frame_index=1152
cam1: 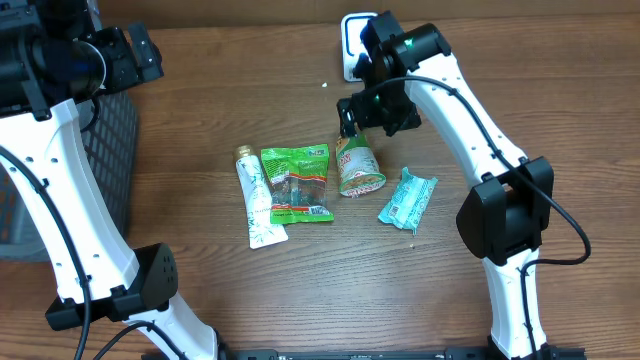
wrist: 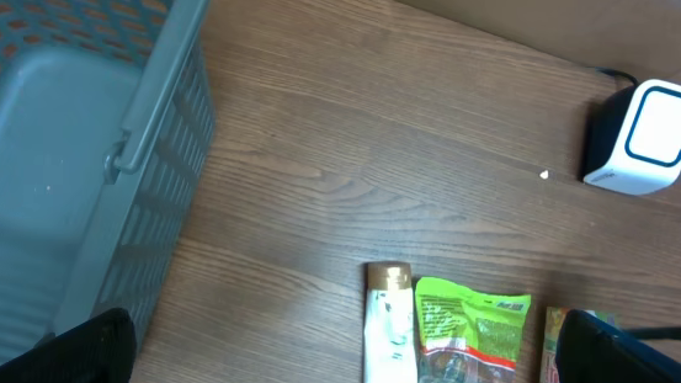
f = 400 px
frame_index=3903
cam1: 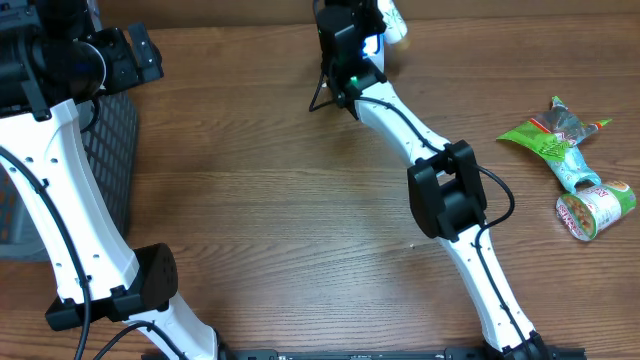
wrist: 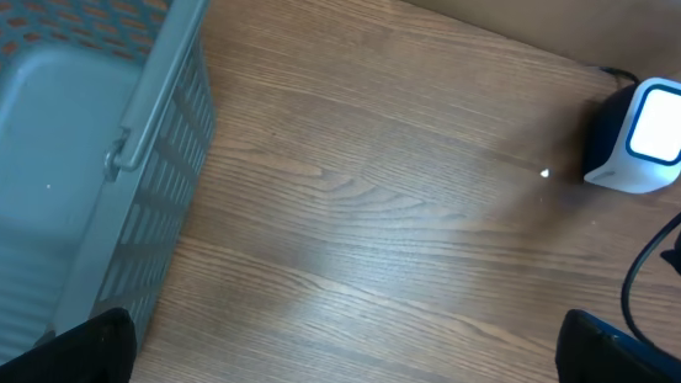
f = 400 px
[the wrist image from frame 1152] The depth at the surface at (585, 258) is 51 cm.
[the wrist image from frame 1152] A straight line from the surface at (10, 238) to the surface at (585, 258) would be 67 cm long.
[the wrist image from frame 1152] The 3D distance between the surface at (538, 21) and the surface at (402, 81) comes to 19 cm.
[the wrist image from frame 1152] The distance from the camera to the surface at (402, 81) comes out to 52 cm.
